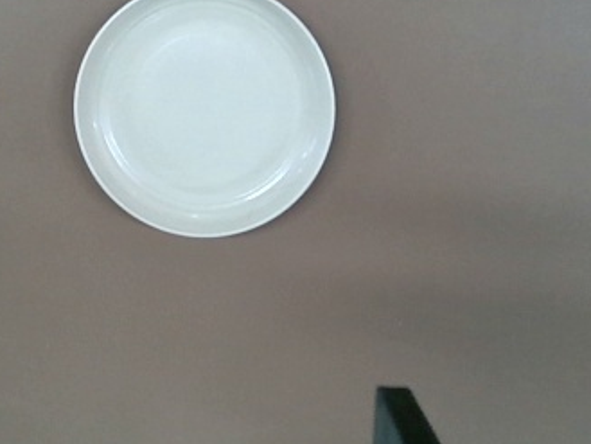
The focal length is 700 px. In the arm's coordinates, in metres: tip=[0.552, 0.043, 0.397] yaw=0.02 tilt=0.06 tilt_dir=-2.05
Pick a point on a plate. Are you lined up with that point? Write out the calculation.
Plate: at (203, 96)
Spot straight below the gripper: (218, 138)
Error right in the picture ≈ -0.011 m
Error up in the picture ≈ 0.034 m
Picture right, in the arm's axes = (cos(yaw), sin(yaw)) = (cos(0.02), sin(0.02)) = (1.000, 0.020)
Picture up, in the arm's axes = (-sin(yaw), cos(yaw)) = (-0.020, 1.000)
Move = error right × picture right + error up × picture up = -0.011 × (1.000, 0.020) + 0.034 × (-0.020, 1.000) = (-0.012, 0.034) m
New position = tip + move = (0.552, 0.043) + (-0.012, 0.034) = (0.540, 0.077) m
Distance to move = √((-0.012)² + 0.034²) = 0.036 m
Lined up (within 0.02 m)? 0.036 ≥ 0.02, so no
